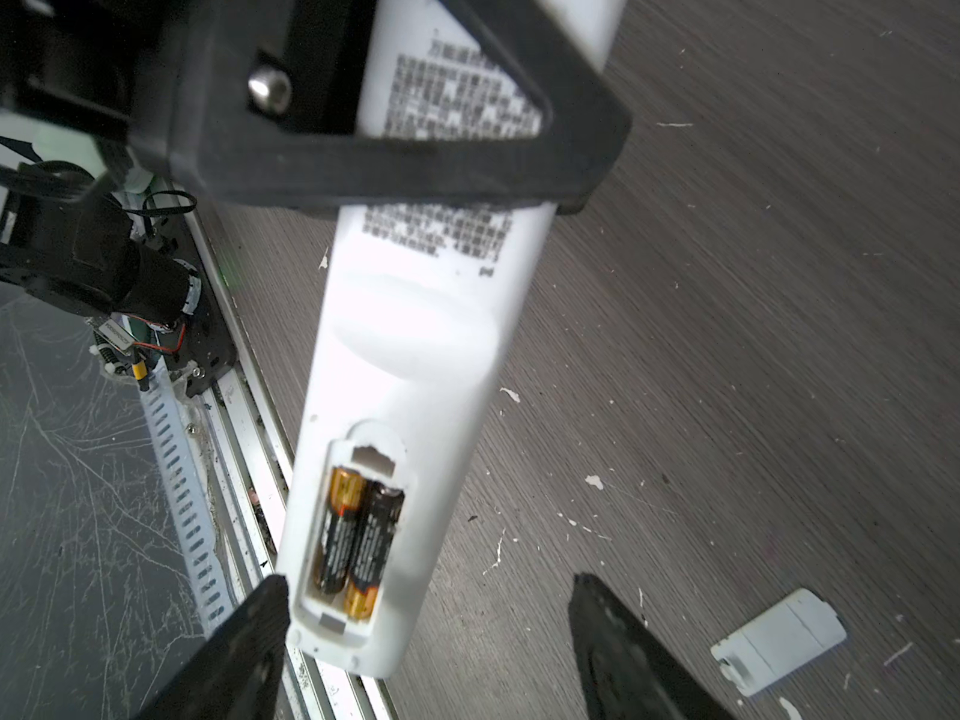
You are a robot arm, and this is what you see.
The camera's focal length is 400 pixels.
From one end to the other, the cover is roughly 6.4 centimetres.
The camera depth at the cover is 21.3 centimetres.
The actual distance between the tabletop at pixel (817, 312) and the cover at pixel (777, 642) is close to 17.4 centimetres.
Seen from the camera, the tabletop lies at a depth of 23.8 centimetres.
